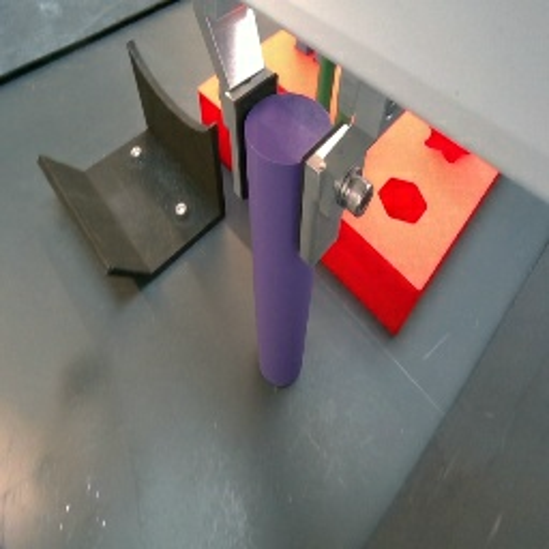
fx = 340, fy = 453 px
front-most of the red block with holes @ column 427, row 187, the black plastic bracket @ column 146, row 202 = red block with holes
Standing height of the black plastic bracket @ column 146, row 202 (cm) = 6.3
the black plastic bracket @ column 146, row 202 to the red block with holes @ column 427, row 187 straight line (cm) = 23.5
